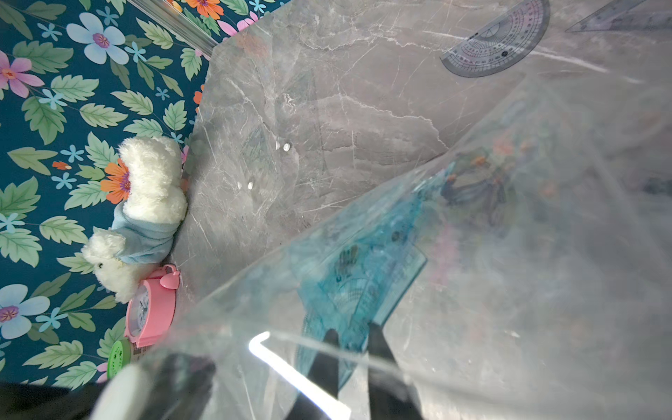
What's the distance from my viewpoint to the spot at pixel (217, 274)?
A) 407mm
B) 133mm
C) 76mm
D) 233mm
A) 407mm
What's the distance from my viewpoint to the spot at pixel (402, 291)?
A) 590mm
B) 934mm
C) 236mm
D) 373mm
C) 236mm
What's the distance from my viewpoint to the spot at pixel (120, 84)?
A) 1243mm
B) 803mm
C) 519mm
C) 519mm
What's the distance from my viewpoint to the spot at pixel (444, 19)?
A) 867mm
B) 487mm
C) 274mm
C) 274mm
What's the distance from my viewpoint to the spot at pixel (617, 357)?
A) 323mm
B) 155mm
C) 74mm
B) 155mm
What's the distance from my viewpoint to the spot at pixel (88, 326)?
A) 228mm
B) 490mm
B) 490mm
